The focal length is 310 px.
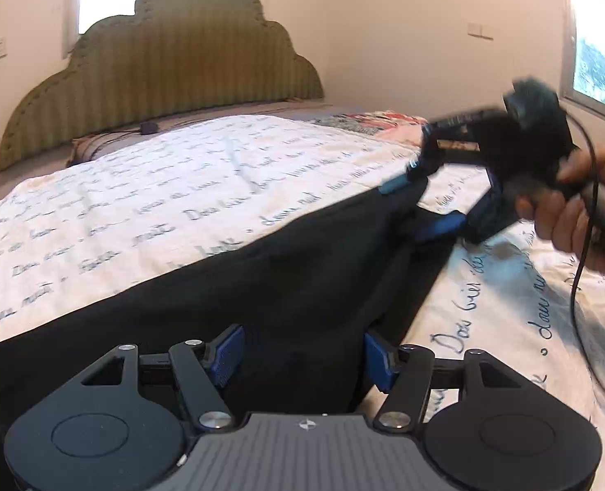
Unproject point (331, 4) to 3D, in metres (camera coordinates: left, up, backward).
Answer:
(-0.202, 1.791, -1.738)

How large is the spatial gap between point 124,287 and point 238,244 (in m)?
0.098

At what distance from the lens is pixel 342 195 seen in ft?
1.127

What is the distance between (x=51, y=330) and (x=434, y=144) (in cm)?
28.6

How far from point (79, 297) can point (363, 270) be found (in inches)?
8.27

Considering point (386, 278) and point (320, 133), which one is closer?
point (386, 278)

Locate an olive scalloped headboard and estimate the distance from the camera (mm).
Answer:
(161,74), 1151 mm

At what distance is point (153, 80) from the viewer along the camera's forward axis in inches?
44.67

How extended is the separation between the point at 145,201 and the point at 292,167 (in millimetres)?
204

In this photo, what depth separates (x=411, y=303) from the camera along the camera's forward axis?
0.177 metres

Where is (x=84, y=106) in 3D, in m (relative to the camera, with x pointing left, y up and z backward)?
(0.908, 0.592, -0.939)

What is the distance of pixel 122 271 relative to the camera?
0.693 ft

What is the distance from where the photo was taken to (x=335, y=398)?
126mm

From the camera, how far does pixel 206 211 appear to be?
30.0cm

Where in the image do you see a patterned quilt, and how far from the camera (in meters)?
(375, 121), 1.123 meters

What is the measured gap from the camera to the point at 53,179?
0.420 meters

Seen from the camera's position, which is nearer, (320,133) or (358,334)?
(358,334)

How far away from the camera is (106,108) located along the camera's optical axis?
40.35 inches

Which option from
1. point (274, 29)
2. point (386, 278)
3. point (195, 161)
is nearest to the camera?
point (386, 278)

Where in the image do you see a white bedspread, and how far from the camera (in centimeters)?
(145, 197), 32.9 centimeters
